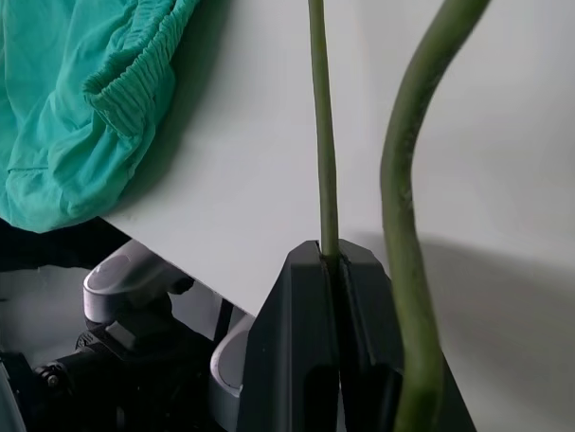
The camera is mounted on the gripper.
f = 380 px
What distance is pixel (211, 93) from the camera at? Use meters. The camera is 0.167 m from pixel (211, 93).
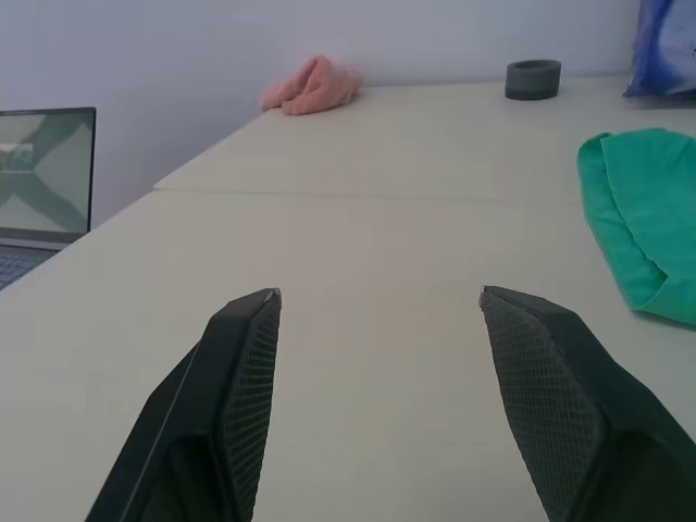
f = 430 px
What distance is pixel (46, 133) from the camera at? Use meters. The camera is 0.718 m from pixel (46, 133).
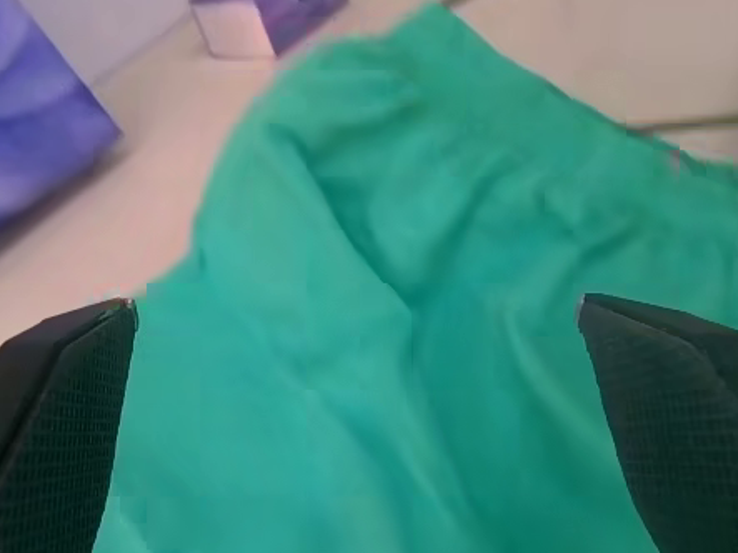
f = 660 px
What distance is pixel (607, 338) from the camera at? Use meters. The camera is 0.100 m from pixel (607, 338).
